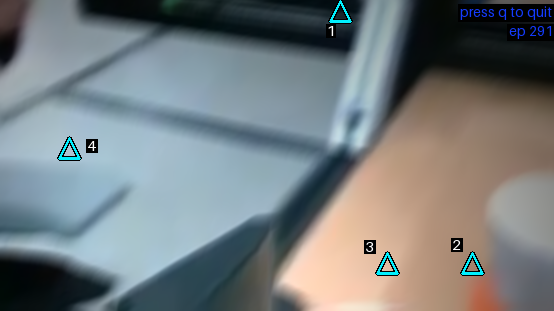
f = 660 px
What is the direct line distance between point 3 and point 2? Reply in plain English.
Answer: I get 3.4 cm.
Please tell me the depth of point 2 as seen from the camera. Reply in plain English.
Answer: That's 25.6 cm.
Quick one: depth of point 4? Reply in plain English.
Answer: I'd say 201.0 cm.
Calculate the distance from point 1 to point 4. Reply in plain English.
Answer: 167.7 cm or so.
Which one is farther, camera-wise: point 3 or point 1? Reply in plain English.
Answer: Looks like point 1.
